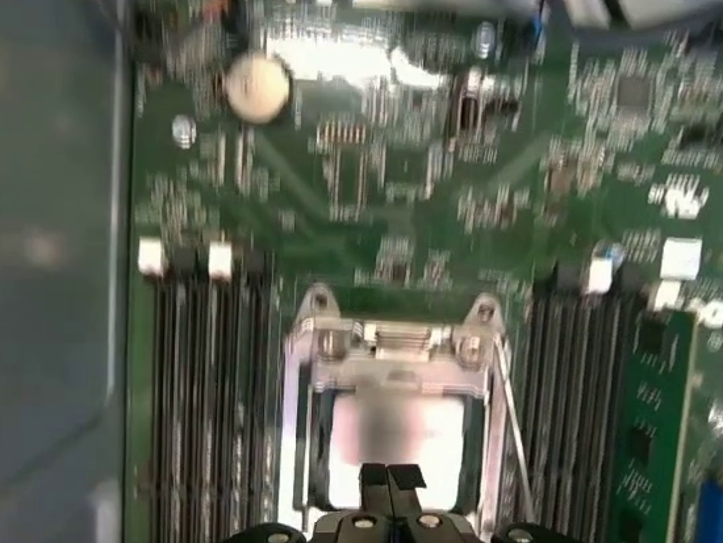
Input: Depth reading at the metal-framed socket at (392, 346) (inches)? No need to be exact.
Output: Close to 7 inches.
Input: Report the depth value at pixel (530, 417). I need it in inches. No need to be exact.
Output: I'd say 7 inches.
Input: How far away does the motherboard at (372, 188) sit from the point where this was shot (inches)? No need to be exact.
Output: Approximately 7 inches.
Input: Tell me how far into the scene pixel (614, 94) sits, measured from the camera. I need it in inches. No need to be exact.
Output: About 7 inches from the camera.
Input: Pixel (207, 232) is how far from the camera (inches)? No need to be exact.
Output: The depth is 7 inches.
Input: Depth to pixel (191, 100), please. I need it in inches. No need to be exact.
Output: Maybe 7 inches.
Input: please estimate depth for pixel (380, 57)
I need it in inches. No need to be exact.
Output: Estimated at 7 inches.
